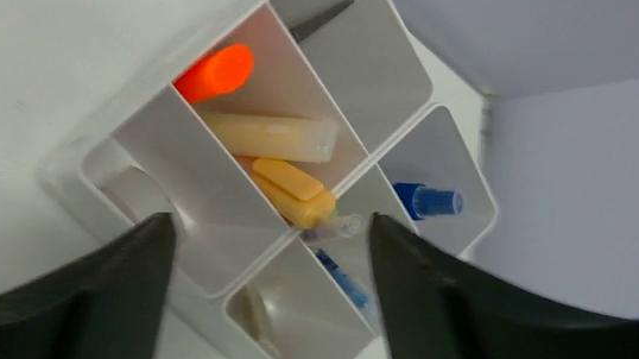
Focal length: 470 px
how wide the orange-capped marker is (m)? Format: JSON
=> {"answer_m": 0.017}
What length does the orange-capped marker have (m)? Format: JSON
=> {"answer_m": 0.034}
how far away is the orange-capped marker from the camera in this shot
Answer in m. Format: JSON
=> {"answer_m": 0.185}
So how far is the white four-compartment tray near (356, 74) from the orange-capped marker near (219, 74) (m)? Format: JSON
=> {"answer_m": 0.104}
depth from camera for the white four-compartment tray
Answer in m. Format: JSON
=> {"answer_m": 0.262}
